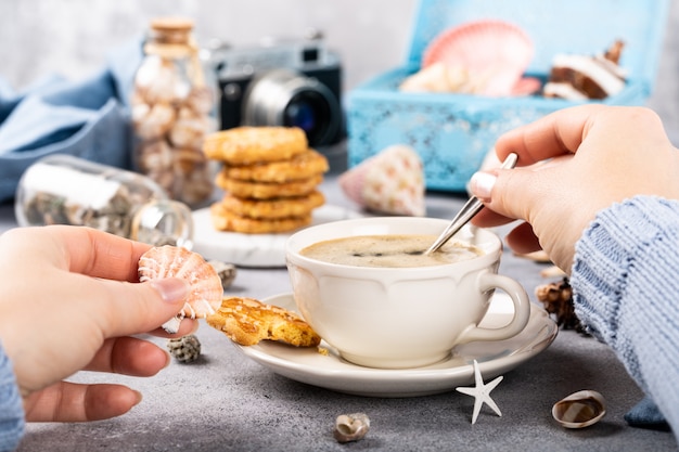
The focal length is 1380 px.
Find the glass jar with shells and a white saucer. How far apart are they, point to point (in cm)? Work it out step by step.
Glass jar with shells: pixel (174, 112), depth ≈ 102.8 cm
White saucer: pixel (410, 377), depth ≈ 64.4 cm
Offset in the image plane ≈ 22.0 cm
Depth offset = 102.8 − 64.4 = 38.4 cm
Distance = √(offset in the image plane² + depth offset²) = √(22.0² + 38.4²) = 44.3 cm
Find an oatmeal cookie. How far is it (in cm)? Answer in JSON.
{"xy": [261, 323], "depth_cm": 68.3}
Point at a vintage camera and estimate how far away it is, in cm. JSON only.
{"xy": [282, 88], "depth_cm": 117.4}
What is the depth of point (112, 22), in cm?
154.7
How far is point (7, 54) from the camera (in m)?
1.570
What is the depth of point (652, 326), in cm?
60.0
